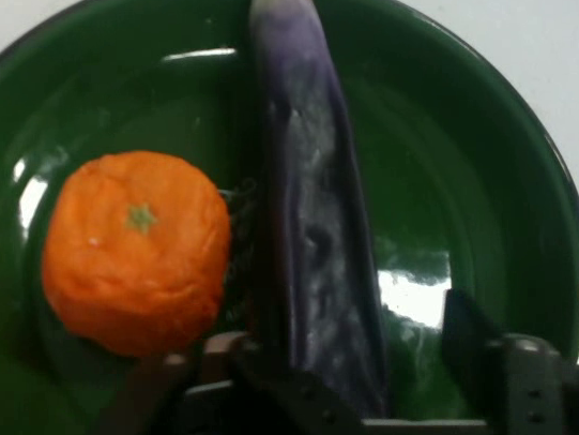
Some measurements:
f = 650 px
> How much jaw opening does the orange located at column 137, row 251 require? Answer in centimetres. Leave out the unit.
5.5
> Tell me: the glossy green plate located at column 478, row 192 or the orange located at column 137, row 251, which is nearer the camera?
orange
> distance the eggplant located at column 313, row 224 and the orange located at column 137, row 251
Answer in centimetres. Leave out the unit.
5.3
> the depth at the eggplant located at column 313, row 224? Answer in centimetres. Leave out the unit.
19.7
